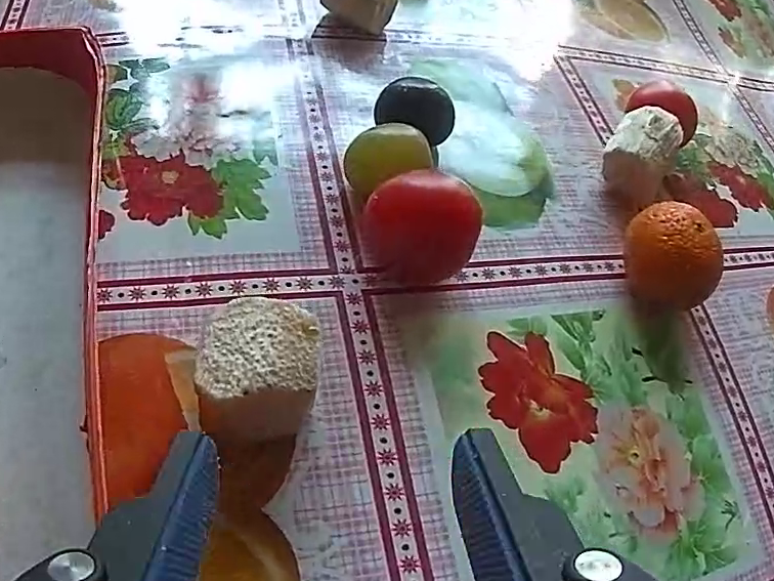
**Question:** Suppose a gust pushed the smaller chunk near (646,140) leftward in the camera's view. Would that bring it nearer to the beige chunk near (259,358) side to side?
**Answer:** Yes

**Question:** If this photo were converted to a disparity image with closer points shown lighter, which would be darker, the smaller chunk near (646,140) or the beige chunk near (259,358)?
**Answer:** The smaller chunk

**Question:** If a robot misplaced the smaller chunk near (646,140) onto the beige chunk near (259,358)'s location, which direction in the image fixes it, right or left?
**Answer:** Right

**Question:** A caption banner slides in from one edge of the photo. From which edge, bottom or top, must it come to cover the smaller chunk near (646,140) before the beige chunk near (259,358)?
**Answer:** Top

